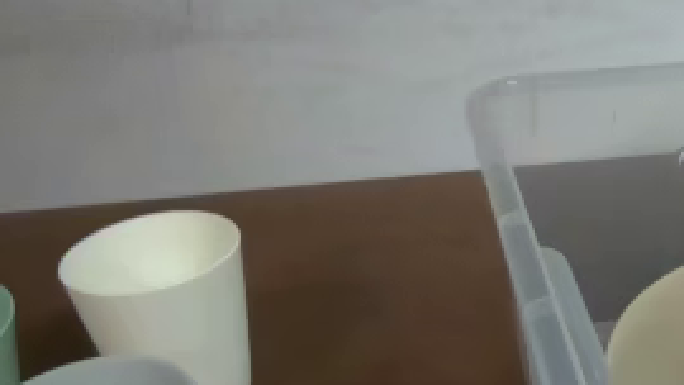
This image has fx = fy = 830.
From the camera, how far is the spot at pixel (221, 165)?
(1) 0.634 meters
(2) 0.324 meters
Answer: 1
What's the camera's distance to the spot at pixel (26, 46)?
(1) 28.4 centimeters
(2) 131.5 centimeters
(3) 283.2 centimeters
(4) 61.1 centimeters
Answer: 4
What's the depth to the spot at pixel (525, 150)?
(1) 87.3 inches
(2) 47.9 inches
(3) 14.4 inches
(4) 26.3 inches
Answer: 3
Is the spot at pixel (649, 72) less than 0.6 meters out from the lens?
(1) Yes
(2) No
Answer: 1
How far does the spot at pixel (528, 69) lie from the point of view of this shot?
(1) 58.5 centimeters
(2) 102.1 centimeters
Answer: 1
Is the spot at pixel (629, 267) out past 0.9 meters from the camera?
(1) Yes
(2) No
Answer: 2
